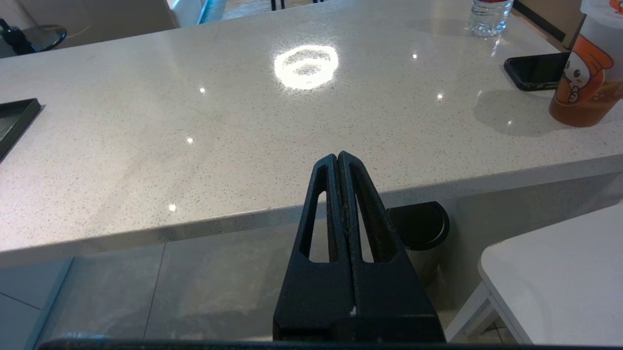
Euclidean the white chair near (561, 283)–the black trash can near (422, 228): 547 mm
